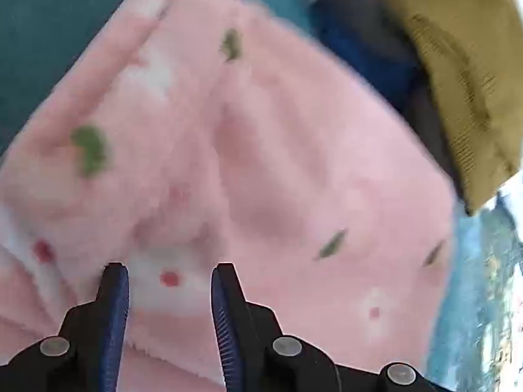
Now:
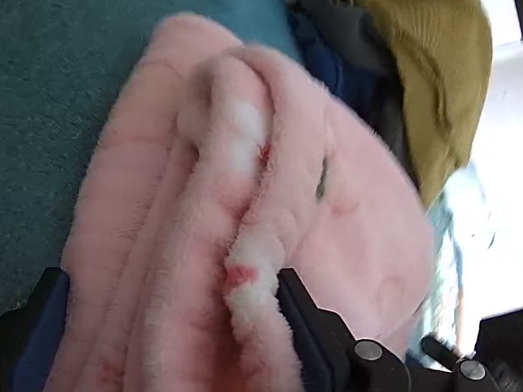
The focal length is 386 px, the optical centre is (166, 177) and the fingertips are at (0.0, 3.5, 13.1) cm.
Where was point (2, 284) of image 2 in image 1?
[7, 128]
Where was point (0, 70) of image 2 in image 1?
[36, 12]
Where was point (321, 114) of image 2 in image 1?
[228, 8]
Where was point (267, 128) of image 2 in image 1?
[166, 9]
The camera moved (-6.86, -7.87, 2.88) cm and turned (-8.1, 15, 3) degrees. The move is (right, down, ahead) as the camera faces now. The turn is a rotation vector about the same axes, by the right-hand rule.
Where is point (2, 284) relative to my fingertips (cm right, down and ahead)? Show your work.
In image 1: (7, 128)
Lens distortion: noticeable, but triangulation still works here
With the camera's turn undone = (7, 128) rotated by (8.1, -15, -3) degrees = (-141, 71)
Shift in y = 71 − 284 = -213 px
Pixels from centre = 71 − 177 = -106 px
Depth = (focal length × move down − pixels from centre × move ahead) / shift = (386 × (-7.87) − (-106) × 2.88) / (-213) = (-3037.82 − (-305.28)) / (-213) = -2732.54 / (-213) = 12.8 cm
Right of the camera ≈ -6.0 cm
Down from the camera ≈ 3.9 cm
From the fingertips = (right, down, depth) − fingertips = (-6.0, 3.9, 12.8) − (0.0, 3.5, 13.1) = (-6.0, 0.4, -0.3) cm
Between the fingers? no
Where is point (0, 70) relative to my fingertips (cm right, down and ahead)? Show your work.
In image 1: (36, 12)
Lens distortion: too large to triangulate
Depth ≈ 13.5 cm
Right of the camera ≈ -6.4 cm
Down from the camera ≈ -4.1 cm
From the fingertips = (right, down, depth) − fingertips = (-6.4, -4.1, 13.5) − (0.0, 3.5, 13.1) = (-6.4, -7.6, 0.4) cm
Between the fingers? no
